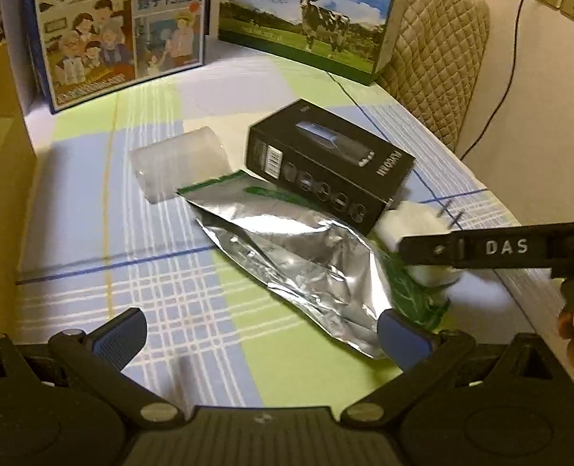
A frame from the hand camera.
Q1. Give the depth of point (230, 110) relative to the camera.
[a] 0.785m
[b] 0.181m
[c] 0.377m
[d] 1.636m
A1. c

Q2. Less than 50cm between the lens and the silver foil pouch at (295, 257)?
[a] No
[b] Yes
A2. b

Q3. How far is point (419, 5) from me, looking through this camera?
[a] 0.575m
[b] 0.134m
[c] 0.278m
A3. a

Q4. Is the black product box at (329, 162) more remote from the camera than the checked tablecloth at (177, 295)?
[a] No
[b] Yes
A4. b

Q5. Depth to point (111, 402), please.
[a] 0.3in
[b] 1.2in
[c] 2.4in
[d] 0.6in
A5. c

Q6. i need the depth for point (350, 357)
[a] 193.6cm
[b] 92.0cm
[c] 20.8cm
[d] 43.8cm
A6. c

